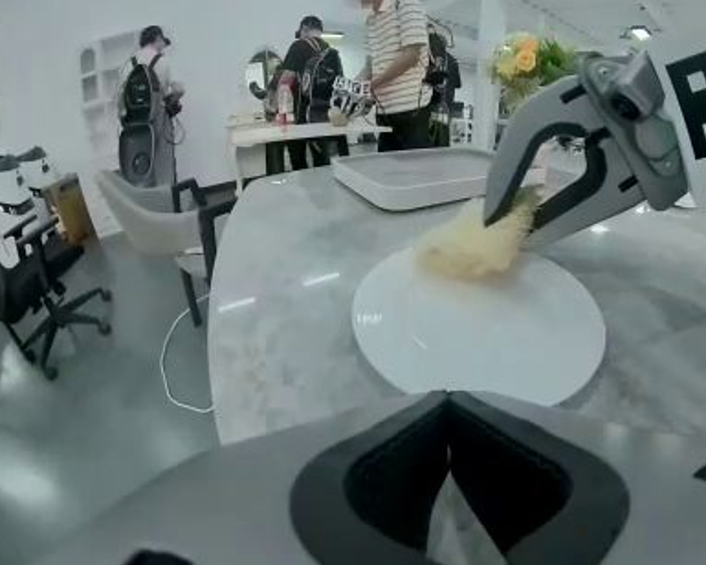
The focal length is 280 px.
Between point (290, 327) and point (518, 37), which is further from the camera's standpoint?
point (518, 37)

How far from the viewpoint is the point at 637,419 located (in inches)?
3.12

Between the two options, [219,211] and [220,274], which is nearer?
[220,274]

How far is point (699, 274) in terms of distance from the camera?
132 millimetres

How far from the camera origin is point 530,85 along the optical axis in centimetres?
41.0

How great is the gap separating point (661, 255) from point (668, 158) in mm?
171

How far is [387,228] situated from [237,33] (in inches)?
136.99

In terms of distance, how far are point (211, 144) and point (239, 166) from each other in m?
0.377

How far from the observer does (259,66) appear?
259.2 centimetres

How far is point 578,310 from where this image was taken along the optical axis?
0.131 meters

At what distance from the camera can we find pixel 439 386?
117 millimetres

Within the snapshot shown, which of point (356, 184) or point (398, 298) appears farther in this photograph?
point (356, 184)

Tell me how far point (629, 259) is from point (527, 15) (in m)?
4.286

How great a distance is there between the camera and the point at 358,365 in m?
0.144

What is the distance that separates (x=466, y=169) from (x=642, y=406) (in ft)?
1.445

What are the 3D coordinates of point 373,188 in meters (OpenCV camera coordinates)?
(0.020, -0.107, 0.306)

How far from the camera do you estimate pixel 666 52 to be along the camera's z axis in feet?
0.151

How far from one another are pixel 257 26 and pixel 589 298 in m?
3.722

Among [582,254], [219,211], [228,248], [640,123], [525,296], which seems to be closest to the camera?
[640,123]

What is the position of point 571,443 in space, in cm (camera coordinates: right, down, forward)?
(5.6, 4.7, 5.5)

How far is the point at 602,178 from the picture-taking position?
0.379 feet

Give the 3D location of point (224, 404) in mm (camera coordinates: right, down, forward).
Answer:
(-66, 60, 138)

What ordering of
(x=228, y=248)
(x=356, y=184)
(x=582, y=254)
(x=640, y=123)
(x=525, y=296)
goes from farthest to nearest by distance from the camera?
(x=356, y=184) → (x=228, y=248) → (x=582, y=254) → (x=525, y=296) → (x=640, y=123)
